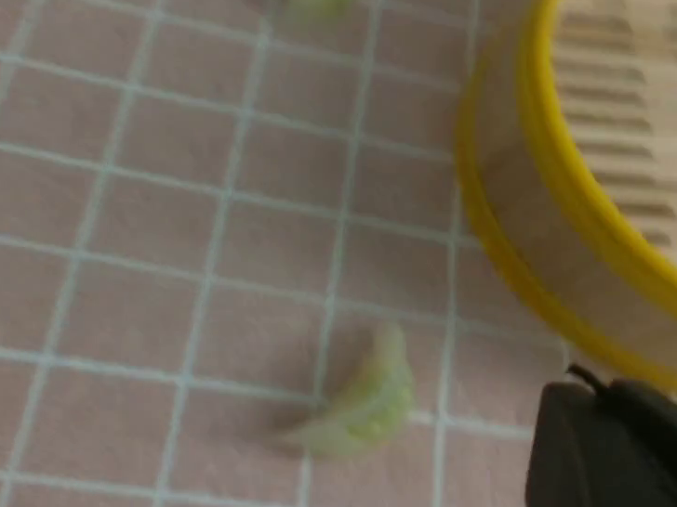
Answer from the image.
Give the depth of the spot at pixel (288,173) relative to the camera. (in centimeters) I'd say 35.7 centimeters.
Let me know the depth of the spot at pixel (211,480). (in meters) I'd estimate 0.290 meters.
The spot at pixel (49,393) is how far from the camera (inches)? It's roughly 11.2 inches from the lens.
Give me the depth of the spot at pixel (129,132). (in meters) It's roughly 0.342 meters from the lens.
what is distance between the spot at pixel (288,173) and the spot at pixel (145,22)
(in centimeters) Approximately 9.6 centimeters.
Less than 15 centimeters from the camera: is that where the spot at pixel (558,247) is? No.
